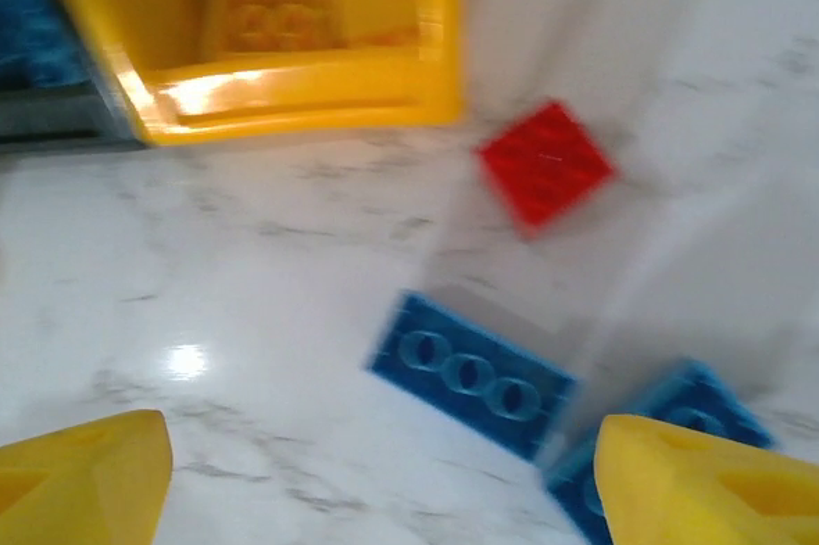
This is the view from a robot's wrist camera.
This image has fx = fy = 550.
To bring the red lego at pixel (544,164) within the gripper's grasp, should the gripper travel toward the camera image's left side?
No.
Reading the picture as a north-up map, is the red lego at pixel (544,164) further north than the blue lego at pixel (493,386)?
Yes.
